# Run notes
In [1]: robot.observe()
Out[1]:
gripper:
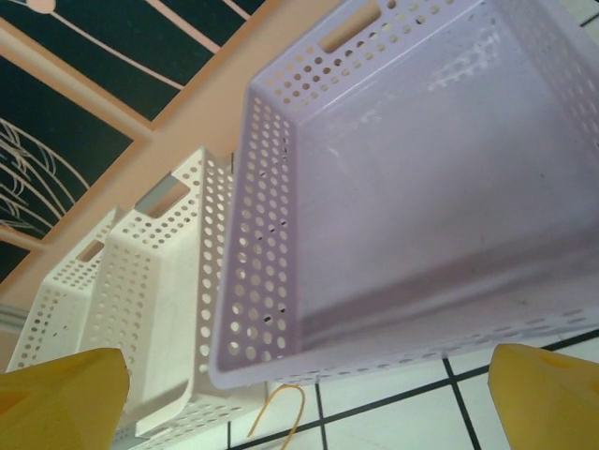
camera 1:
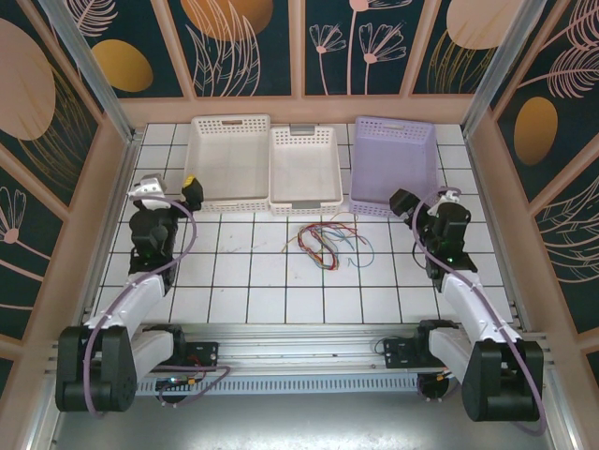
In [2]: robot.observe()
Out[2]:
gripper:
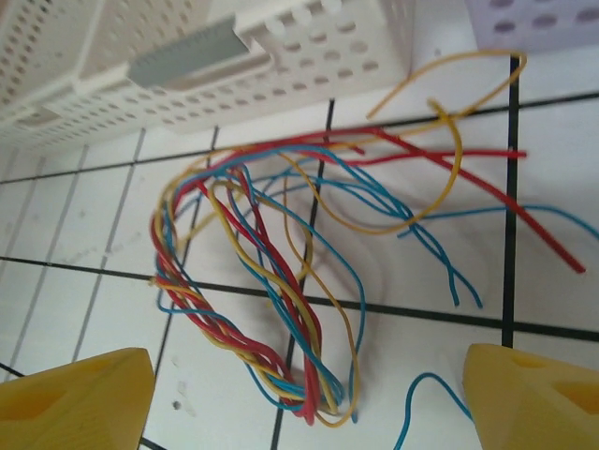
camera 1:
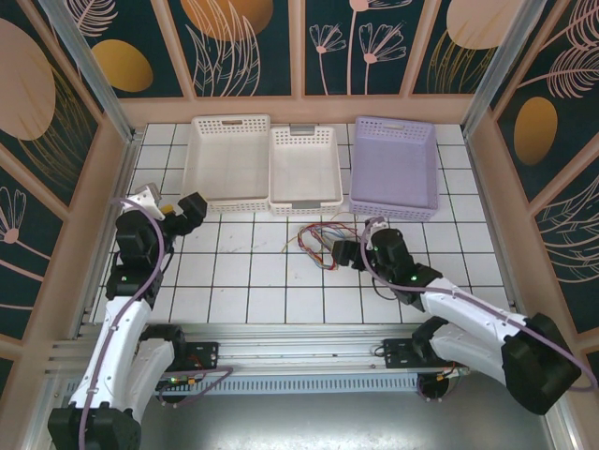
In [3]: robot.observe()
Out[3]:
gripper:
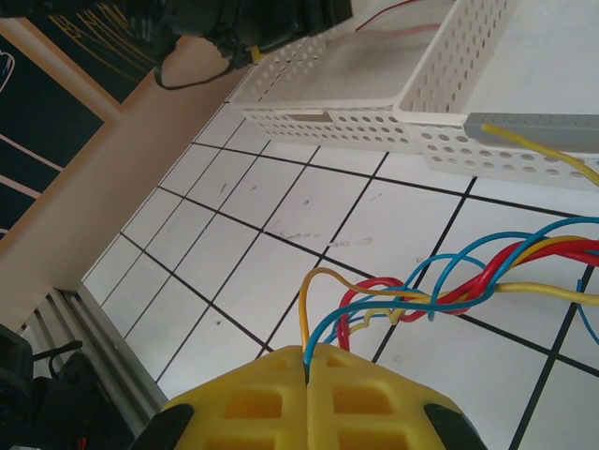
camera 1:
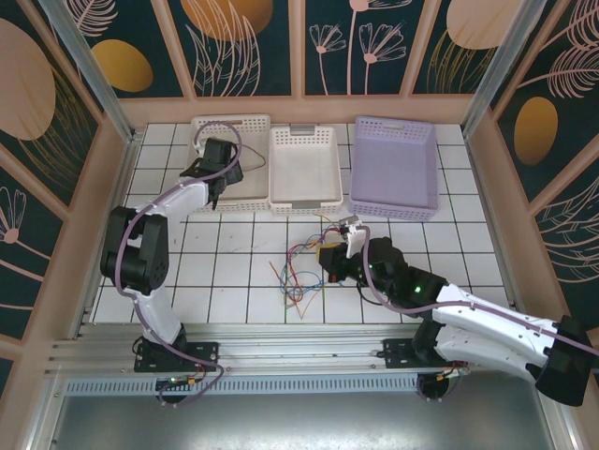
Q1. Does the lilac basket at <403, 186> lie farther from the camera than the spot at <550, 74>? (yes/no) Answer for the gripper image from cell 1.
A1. Yes.

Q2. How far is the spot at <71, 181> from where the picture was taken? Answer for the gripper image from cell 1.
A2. About 583 millimeters.

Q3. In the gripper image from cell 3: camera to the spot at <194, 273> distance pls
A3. About 456 millimeters.

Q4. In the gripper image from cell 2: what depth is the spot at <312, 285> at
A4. About 199 millimeters.

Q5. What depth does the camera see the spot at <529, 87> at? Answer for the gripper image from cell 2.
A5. About 170 millimeters.

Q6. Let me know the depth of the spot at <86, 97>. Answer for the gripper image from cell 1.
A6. About 485 millimeters.

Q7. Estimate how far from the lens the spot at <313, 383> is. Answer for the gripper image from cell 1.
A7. About 280 millimeters.

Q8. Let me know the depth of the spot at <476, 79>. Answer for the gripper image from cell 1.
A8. About 306 millimeters.

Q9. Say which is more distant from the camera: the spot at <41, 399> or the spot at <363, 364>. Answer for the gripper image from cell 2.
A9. The spot at <363, 364>.

